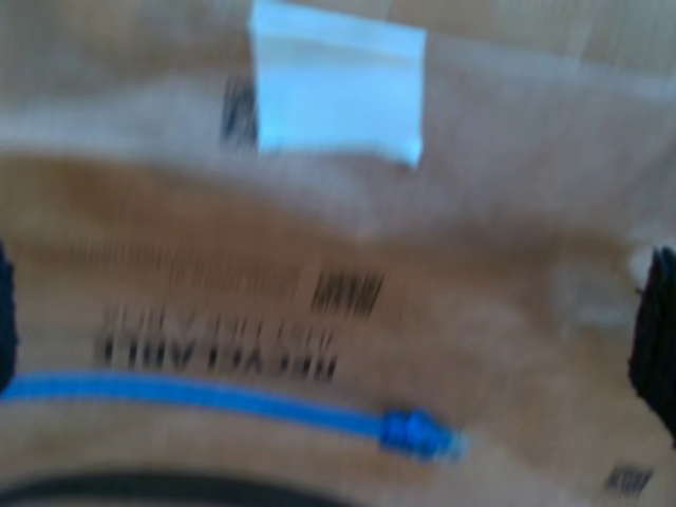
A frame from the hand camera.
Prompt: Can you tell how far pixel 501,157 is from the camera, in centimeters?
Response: I'd estimate 28.4 centimeters.

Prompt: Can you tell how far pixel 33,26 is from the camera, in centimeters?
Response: I'd estimate 24.9 centimeters.

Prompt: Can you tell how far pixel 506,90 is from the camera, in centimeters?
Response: I'd estimate 27.3 centimeters.

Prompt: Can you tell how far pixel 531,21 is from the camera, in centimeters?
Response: I'd estimate 26.4 centimeters.

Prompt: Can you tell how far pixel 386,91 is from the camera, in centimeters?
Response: I'd estimate 26.8 centimeters.

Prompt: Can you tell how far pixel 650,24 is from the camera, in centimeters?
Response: I'd estimate 26.9 centimeters.

